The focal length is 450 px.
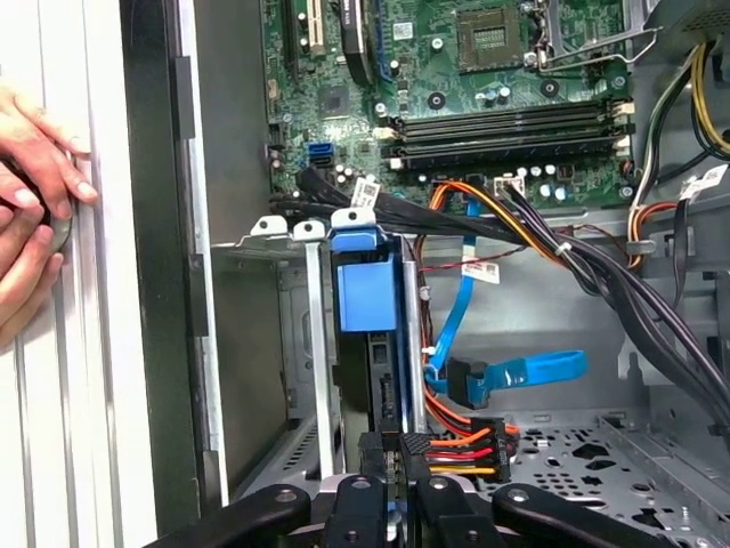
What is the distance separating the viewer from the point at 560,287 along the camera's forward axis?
319 millimetres

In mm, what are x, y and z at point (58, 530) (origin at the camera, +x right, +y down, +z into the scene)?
(-253, 209, 373)

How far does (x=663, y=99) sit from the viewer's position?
0.28 meters

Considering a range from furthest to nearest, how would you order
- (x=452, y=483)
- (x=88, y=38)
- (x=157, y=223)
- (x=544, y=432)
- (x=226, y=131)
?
1. (x=88, y=38)
2. (x=544, y=432)
3. (x=226, y=131)
4. (x=157, y=223)
5. (x=452, y=483)

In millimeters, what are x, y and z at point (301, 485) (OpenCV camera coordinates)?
(-28, 95, 207)

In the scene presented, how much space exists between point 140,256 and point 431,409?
0.534 ft

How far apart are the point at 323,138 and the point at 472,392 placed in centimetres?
20.4

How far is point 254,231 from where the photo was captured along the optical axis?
0.18 meters

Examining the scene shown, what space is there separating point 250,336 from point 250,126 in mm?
130

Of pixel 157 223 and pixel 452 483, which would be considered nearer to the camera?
pixel 452 483

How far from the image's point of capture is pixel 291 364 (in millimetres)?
337

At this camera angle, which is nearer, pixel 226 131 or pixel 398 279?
pixel 398 279

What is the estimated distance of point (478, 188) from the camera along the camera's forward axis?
265mm

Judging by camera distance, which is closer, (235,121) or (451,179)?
(235,121)

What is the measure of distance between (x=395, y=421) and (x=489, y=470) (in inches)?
1.58

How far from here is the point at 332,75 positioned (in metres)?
0.32

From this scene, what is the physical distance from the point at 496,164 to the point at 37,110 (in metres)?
0.36

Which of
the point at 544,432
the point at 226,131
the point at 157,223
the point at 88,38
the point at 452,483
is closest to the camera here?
the point at 452,483

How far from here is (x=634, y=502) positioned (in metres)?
0.21

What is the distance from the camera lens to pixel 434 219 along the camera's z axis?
0.814 feet

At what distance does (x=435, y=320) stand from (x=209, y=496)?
7.84 inches

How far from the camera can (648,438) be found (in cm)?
28.5

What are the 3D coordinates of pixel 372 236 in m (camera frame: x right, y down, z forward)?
(0.004, -0.016, 0.172)
